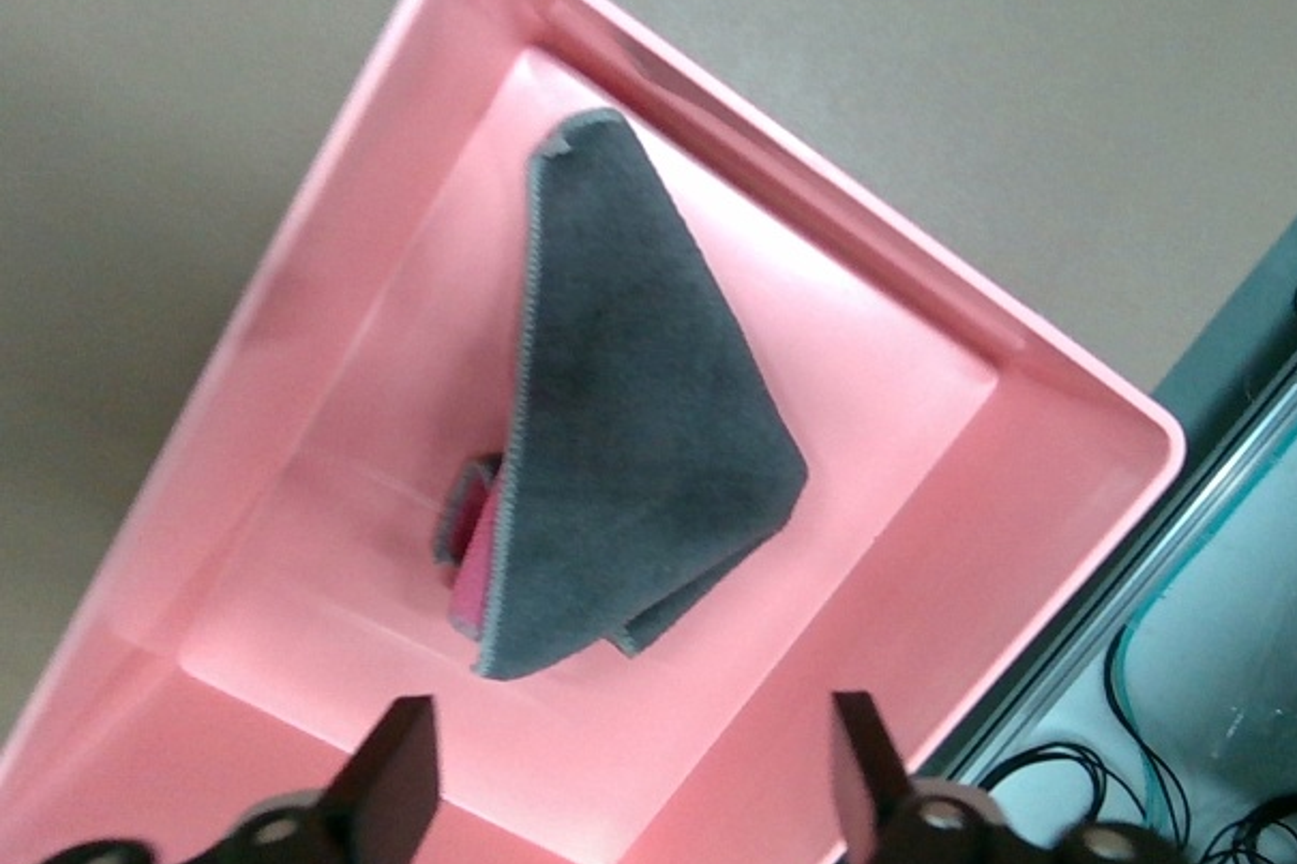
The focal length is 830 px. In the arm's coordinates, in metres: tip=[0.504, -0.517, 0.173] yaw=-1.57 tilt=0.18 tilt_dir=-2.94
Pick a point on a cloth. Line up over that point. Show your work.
Cloth: at (635, 464)
Spot straight below the gripper: (643, 456)
Gap right in the picture: about -0.003 m
Gap up in the picture: about -0.003 m
Picture right, in the arm's axes = (cos(yaw), sin(yaw)) = (cos(-1.57), sin(-1.57)) = (0.001, -1.000)
Picture up, in the arm's axes = (-sin(yaw), cos(yaw)) = (1.000, 0.001)
Move = gap right * picture right + gap up * picture up = -0.003 * (0.001, -1.000) + (-0.003) * (1.000, 0.001) = (-0.003, 0.003) m
Target = tip + move = (0.504, -0.517) + (-0.003, 0.003) = (0.501, -0.514) m
Distance to move = sqrt((-0.003)^2 + 0.003^2) = 0.004 m
Lined up before the move (within 0.02 m)? 0.004 < 0.02, so yes
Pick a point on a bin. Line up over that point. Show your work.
Bin: at (341, 303)
Spot straight below the gripper: (643, 456)
Gap right in the picture: about -0.100 m
Gap up in the picture: about 0.061 m
Picture right, in the arm's axes = (cos(yaw), sin(yaw)) = (cos(-1.57), sin(-1.57)) = (0.001, -1.000)
Picture up, in the arm's axes = (-sin(yaw), cos(yaw)) = (1.000, 0.001)
Move = gap right * picture right + gap up * picture up = -0.100 * (0.001, -1.000) + 0.061 * (1.000, 0.001) = (0.061, 0.100) m
Target = tip + move = (0.504, -0.517) + (0.061, 0.100) = (0.565, -0.417) m
Distance to move = sqrt(0.061^2 + 0.100^2) = 0.117 m
Lined up before the move (within 0.02 m)? 0.117 >= 0.02, so no
